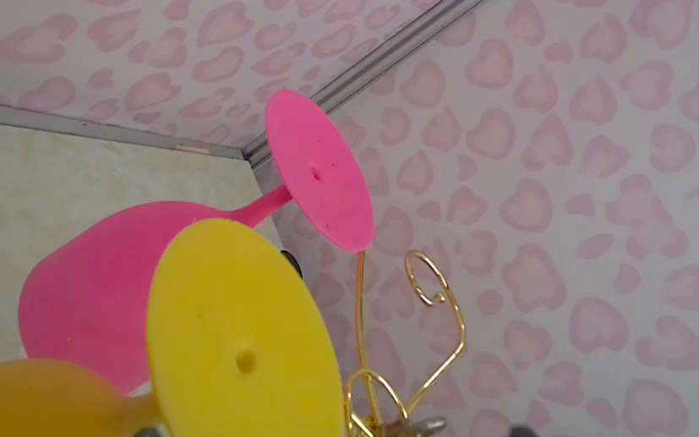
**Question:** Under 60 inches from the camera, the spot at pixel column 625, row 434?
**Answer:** yes

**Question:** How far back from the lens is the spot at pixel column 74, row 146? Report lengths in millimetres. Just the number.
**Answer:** 620

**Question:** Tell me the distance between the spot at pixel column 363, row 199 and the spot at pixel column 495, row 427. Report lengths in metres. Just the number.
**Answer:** 0.667

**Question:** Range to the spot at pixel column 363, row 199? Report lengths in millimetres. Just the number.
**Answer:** 277

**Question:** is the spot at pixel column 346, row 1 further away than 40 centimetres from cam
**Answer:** yes

